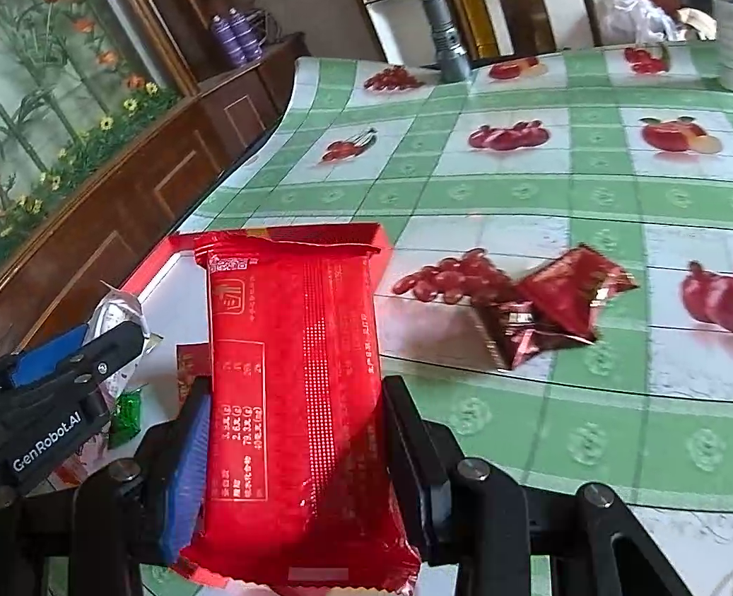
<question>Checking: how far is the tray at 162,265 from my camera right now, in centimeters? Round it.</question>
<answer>About 43 centimeters</answer>
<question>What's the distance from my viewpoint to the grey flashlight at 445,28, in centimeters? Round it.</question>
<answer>About 51 centimeters</answer>
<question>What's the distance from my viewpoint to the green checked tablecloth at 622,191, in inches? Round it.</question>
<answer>About 12 inches</answer>
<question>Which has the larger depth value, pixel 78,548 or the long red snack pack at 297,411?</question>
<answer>The long red snack pack at 297,411</answer>
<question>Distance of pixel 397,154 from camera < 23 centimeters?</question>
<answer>No</answer>
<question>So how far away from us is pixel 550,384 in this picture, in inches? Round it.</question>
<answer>About 9 inches</answer>
